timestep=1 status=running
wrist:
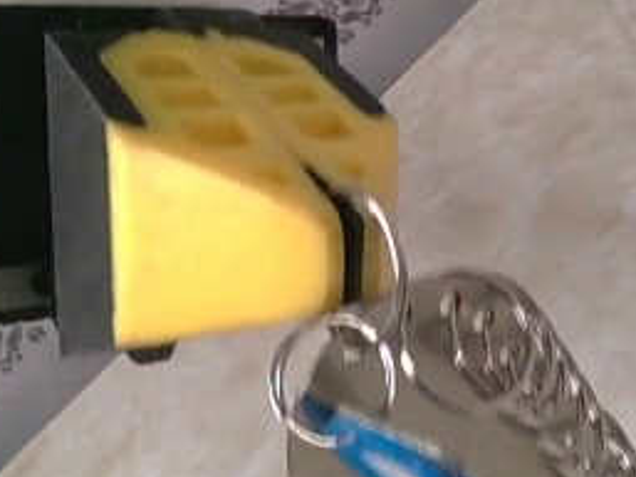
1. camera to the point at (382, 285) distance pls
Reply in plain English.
144 millimetres, roughly.
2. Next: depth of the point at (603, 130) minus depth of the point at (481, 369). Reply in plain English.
429 millimetres farther.
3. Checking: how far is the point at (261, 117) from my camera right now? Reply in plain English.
It's about 158 millimetres away.
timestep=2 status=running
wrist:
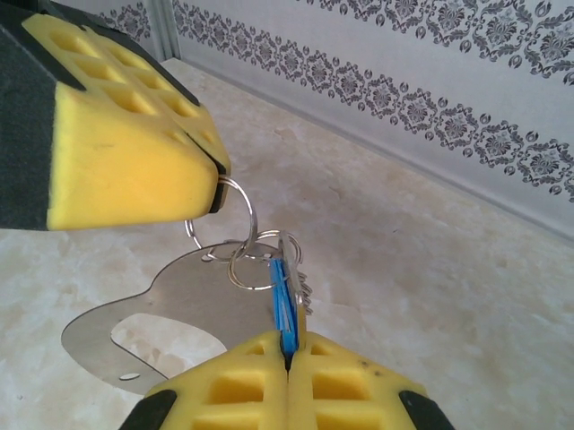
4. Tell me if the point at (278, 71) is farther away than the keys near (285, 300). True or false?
true
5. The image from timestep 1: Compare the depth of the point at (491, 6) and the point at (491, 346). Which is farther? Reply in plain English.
The more distant is the point at (491, 6).
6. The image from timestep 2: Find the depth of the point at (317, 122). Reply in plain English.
Estimated at 650 millimetres.
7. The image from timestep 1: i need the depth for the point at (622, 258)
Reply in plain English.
The depth is 493 millimetres.
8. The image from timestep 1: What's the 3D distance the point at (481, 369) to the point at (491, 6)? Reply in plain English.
It's about 684 millimetres.
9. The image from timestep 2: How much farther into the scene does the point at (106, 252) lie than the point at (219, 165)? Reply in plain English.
Close to 332 millimetres.
